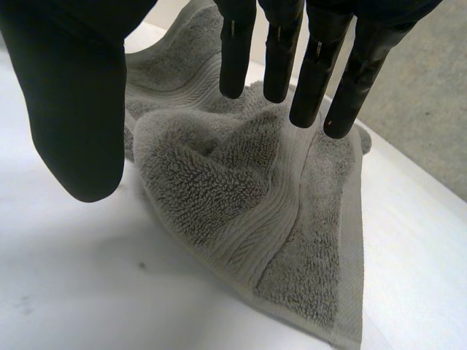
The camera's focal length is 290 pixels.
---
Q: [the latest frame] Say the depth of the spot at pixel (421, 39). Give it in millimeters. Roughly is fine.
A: 671
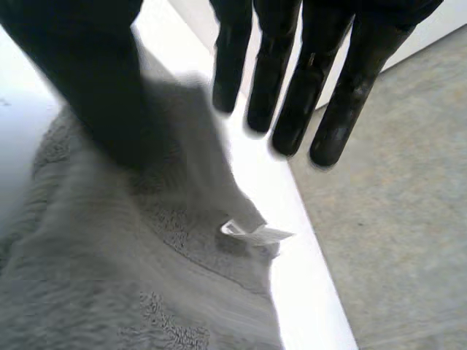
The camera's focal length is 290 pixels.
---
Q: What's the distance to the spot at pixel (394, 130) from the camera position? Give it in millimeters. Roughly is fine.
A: 677
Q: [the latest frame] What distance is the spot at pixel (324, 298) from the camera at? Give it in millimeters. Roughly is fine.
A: 497
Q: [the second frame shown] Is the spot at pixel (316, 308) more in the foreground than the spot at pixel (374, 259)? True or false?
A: True
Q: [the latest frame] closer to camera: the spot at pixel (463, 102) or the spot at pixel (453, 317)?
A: spot at pixel (453, 317)
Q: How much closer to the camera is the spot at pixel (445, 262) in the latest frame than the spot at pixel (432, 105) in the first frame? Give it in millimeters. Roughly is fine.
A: 139
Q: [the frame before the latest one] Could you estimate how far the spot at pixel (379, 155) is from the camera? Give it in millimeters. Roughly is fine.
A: 591
